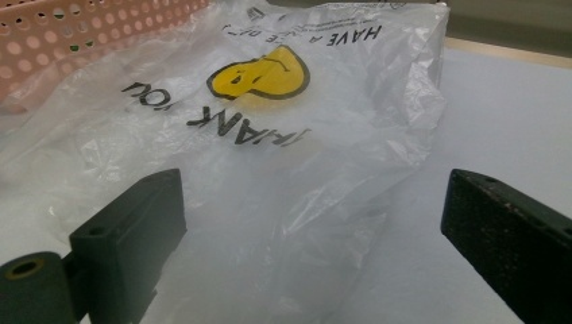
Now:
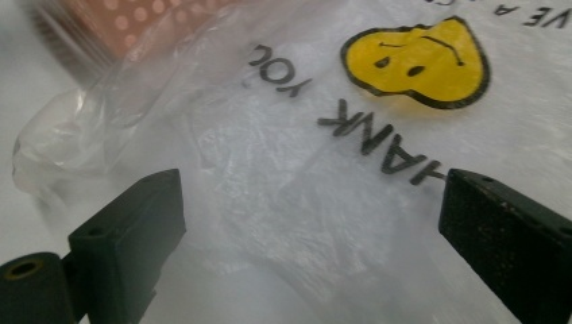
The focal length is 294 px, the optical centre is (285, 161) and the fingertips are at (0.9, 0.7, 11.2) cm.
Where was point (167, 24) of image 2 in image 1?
[53, 74]
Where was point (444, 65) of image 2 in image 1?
[276, 72]
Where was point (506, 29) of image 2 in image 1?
[316, 49]
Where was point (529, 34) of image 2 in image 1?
[329, 50]
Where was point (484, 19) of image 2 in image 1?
[302, 45]
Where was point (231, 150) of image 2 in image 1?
[111, 152]
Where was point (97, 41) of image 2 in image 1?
out of view
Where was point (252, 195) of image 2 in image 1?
[130, 177]
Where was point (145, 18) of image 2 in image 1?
[29, 68]
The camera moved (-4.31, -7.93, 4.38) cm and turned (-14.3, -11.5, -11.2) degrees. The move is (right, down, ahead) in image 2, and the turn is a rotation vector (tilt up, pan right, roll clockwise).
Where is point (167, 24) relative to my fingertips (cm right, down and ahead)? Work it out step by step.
Match in image 1: (53, 74)
Lens distortion: small
With the camera's turn undone = (53, 74) rotated by (14.3, 11.5, 11.2) degrees = (142, -36)
Shift in y = -36 − 24 = -60 px
Pixels from centre = -36 − 161 = -197 px
Depth = (focal length × move down − pixels from centre × move ahead) / shift = (294 × (-7.93) − (-197) × 4.38) / (-60) = (-2331.42 − (-862.86)) / (-60) = -1468.56 / (-60) = 24.5 cm
Right of the camera = (x − centre x) × depth / focal length = (167 − 285) × 24.5 / 294 = -9.8 cm
Down from the camera = (y − centre y) × depth / focal length = (24 − 161) × 24.5 / 294 = -11.4 cm
From the fingertips = (right, down, depth) − fingertips = (-9.8, -11.4, 24.5) − (0.9, 0.7, 11.2) = (-10.7, -12.1, 13.3) cm
Between the fingers? no
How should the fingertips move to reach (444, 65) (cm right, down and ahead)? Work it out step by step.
Match in image 1: (276, 72)
Lens distortion: small
With the camera's turn undone = (276, 72) rotated by (14.3, 11.5, 11.2) degrees = (366, -13)
Shift in x = 366 − 444 = -78 px
Pixels from centre = 366 − 285 = 81 px
Depth = (focal length × move right − pixels from centre × move ahead) / shift = (294 × (-4.31) − 81 × 4.38) / (-78) = (-1267.14 − 354.78) / (-78) = -1621.92 / (-78) = 20.8 cm
Right of the camera = (x − centre x) × depth / focal length = (444 − 285) × 20.8 / 294 = 11.2 cm
Down from the camera = (y − centre y) × depth / focal length = (65 − 161) × 20.8 / 294 = -6.8 cm
From the fingertips = (right, down, depth) − fingertips = (11.2, -6.8, 20.8) − (0.9, 0.7, 11.2) = (10.3, -7.5, 9.6) cm
Between the fingers? no
